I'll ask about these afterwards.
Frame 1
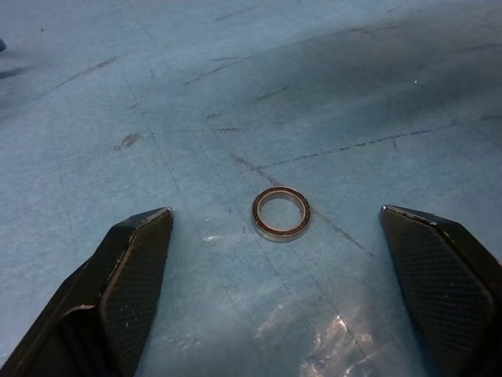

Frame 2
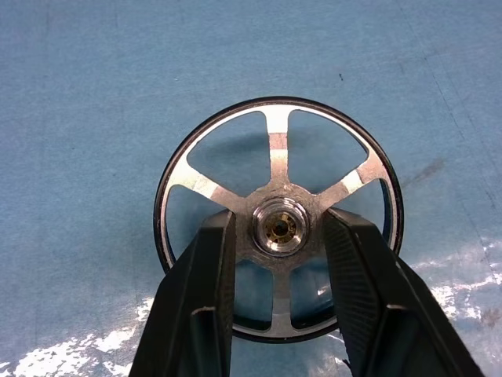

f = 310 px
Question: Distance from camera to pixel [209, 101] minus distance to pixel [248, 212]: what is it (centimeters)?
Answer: ~4.6 cm

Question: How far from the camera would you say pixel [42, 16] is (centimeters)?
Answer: ~17.1 cm

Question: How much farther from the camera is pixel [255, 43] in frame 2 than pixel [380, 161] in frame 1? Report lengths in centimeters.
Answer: 4.0 cm

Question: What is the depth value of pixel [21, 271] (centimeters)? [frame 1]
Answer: ~9.8 cm

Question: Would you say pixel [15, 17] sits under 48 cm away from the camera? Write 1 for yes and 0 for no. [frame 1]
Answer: 1

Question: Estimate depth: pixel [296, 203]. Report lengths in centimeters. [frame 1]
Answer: ~11.1 cm

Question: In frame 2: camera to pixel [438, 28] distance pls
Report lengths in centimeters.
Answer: ~16.9 cm

